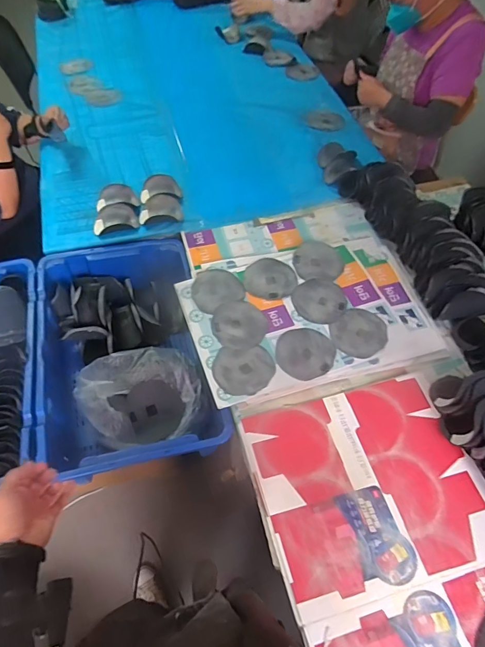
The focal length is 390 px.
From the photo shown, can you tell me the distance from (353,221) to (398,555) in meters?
0.987

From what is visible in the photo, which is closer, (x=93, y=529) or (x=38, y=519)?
(x=38, y=519)

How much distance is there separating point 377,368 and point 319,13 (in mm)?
2056

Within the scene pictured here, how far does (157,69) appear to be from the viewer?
1.950m

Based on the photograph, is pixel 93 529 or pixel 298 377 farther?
pixel 93 529

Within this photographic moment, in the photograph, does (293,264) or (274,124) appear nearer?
(293,264)

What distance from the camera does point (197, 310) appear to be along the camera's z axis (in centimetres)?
104.8

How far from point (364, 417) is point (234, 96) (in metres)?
1.621

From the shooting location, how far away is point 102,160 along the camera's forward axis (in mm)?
1469

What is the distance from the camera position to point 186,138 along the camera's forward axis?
1.545m

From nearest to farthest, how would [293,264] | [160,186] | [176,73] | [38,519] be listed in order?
[38,519] < [293,264] < [160,186] < [176,73]

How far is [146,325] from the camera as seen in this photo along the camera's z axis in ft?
4.000

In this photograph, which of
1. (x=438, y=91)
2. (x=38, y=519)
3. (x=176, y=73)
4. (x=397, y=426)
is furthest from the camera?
(x=176, y=73)

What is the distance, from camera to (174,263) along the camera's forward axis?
4.019 ft

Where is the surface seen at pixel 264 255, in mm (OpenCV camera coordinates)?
(67, -204, 1201)

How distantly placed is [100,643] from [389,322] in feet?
3.121

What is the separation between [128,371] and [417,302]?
2.688 feet

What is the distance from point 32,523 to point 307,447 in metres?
0.559

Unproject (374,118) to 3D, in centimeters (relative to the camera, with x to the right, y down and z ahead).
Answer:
(58.3, -90.3, 179.8)

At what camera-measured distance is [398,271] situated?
3.891ft

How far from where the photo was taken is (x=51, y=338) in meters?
1.038

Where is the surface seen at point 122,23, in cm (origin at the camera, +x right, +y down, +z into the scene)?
(-65.7, -163.1, 218.1)

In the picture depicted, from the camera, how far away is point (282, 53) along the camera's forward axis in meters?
2.054
